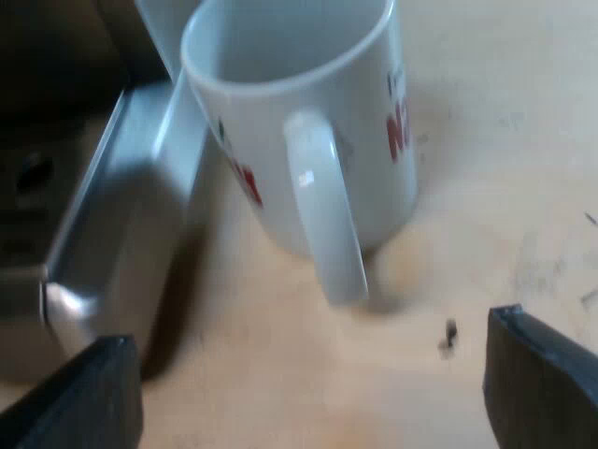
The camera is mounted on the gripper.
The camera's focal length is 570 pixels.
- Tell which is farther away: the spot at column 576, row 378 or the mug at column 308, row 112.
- That's the mug at column 308, row 112.
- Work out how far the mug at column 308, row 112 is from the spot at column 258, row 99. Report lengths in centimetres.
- Around 1.8 centimetres, point to point.
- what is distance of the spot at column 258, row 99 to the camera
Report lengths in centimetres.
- It's roughly 19.3 centimetres from the lens.
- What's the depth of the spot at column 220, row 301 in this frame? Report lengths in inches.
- 10.3 inches.
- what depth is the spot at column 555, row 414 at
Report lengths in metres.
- Its depth is about 0.085 metres.
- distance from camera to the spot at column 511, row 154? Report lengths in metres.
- It's 0.275 metres away.
